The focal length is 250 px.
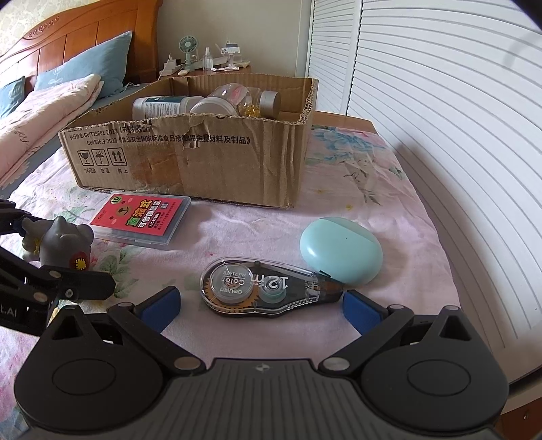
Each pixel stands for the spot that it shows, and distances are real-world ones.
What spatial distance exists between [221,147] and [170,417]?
0.169m

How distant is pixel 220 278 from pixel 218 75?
0.345 metres

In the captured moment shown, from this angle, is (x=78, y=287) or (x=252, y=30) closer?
(x=78, y=287)

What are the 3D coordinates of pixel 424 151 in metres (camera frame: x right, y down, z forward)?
(0.290, -0.145, 0.369)

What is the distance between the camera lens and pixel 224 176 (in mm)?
193

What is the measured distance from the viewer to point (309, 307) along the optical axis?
5.81 inches

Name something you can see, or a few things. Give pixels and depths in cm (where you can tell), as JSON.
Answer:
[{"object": "box", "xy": [190, 159], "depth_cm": 18.7}, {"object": "clear correction tape dispenser", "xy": [261, 288]}, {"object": "mint earbud case", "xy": [338, 250], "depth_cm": 15.7}]

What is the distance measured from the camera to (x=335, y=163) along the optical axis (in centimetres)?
27.2

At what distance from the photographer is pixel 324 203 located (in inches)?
8.66

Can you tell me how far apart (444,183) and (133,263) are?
0.432 meters

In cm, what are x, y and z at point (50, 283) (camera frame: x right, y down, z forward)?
(-10.3, 2.5, 8.8)

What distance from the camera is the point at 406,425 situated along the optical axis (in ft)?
0.106

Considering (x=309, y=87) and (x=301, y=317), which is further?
(x=309, y=87)

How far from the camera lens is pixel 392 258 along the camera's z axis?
0.171 meters

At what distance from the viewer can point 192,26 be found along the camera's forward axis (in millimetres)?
1022

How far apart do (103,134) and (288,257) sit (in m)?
0.192

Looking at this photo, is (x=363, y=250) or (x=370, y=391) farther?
(x=363, y=250)

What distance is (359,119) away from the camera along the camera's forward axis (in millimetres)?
409
